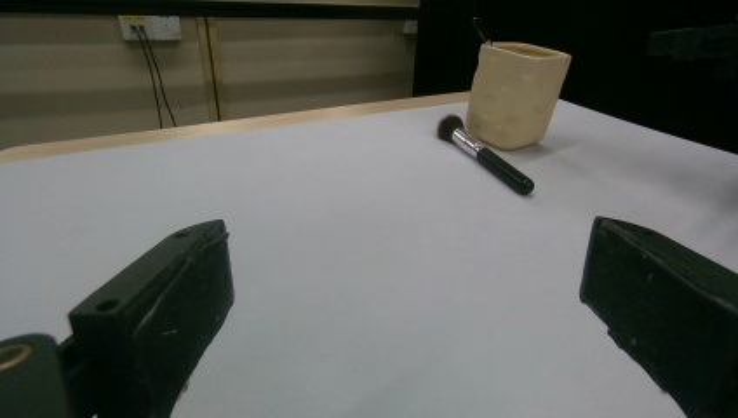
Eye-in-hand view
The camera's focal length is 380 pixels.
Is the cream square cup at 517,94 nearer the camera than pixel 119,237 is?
no

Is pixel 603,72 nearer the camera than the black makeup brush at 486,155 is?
no

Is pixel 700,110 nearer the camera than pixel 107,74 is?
yes

